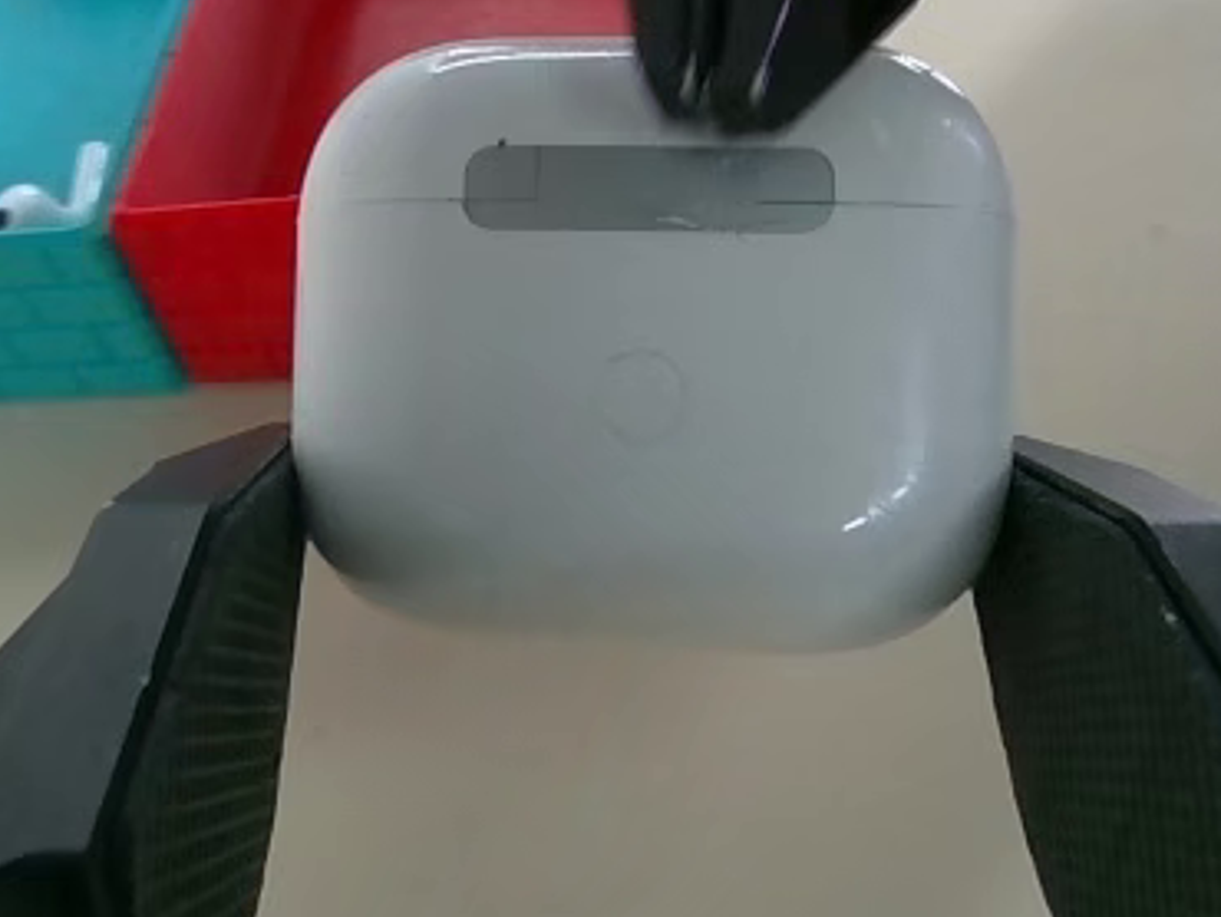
Prompt: How wide should I open the fingers to get around the white case in cm?
Response: Something like 3.6 cm.

Prompt: distance from camera to the white case in cm?
Response: It's roughly 9.0 cm from the lens.

Prompt: longest dimension the white case
Answer in cm.
Response: It comes to about 5.1 cm.

